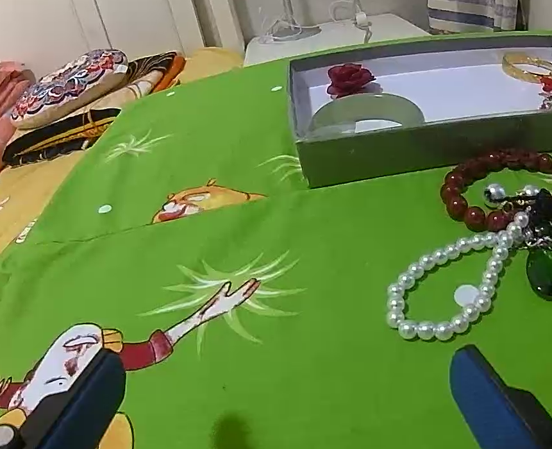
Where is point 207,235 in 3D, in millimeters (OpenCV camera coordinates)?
(-39, 6, 224)

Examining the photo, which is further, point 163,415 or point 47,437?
point 163,415

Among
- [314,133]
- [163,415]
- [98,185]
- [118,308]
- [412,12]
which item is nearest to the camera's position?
[163,415]

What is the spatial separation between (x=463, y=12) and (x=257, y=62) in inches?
23.02

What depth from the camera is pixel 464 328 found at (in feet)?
0.464

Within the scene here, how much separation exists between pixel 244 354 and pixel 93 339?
0.085m

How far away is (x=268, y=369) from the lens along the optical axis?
0.152m

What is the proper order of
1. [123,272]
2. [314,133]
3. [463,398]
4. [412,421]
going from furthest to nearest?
1. [314,133]
2. [123,272]
3. [412,421]
4. [463,398]

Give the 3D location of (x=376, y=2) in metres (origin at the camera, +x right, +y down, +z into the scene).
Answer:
(0.336, -0.760, 1.170)

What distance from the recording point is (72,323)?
0.195m

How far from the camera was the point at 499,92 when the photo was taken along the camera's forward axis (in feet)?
0.933

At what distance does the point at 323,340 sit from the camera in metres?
0.157

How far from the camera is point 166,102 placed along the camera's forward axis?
430 millimetres

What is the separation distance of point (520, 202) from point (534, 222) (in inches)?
0.63

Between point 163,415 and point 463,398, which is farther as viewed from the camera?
point 163,415

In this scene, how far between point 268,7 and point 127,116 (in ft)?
3.152

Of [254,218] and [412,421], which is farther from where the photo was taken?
[254,218]

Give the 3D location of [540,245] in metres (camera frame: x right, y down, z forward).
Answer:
(0.126, 0.009, 0.158)

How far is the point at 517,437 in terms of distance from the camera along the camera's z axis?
6.5 centimetres

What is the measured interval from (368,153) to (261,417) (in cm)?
15.1

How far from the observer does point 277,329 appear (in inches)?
6.55

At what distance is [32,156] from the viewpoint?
91.8 centimetres

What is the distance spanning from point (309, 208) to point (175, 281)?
8.4 centimetres
